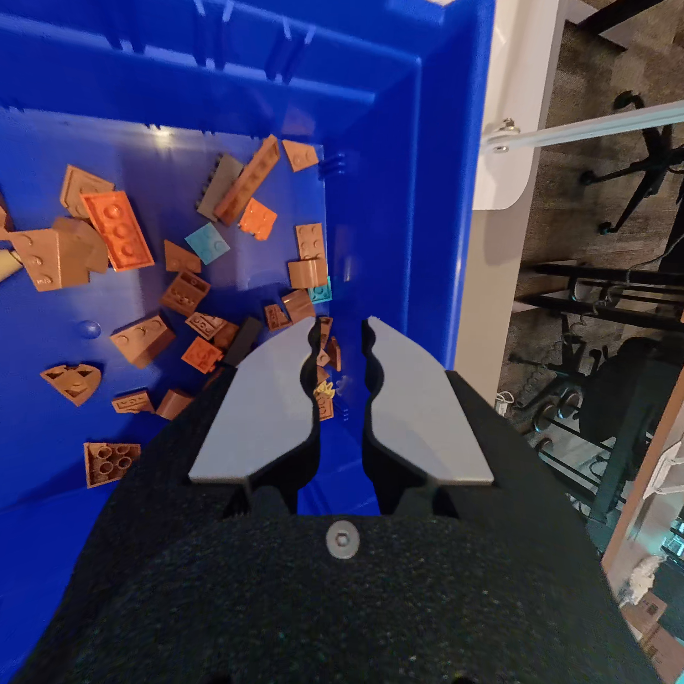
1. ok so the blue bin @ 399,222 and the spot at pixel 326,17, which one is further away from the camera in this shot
the blue bin @ 399,222
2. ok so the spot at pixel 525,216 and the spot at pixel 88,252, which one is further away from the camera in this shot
the spot at pixel 525,216
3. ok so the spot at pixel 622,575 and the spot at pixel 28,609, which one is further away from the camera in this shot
the spot at pixel 622,575
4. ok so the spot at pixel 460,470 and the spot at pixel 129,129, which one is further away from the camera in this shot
the spot at pixel 129,129
